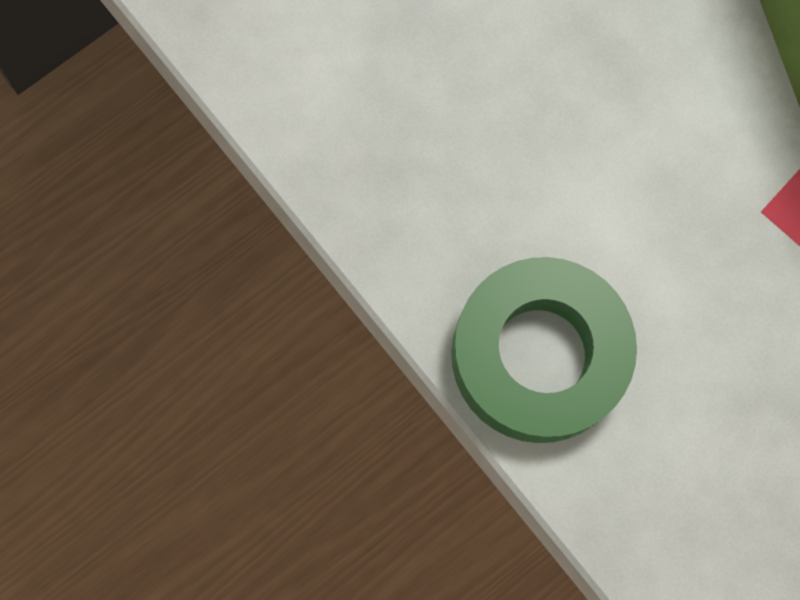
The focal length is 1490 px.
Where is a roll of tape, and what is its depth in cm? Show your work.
Location: (565, 300)
Opposite edges: (503, 433), (585, 267)
Apparent span = √((585 - 503)² + (433 - 267)²) = 185 px
Real span ≈ 6.3 cm
Depth = focal length · real span / apparent span = 1490 · 6.3 / 185 = 50.7 cm
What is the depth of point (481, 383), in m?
0.49
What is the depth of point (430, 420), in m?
1.31
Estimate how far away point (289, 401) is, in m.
1.31
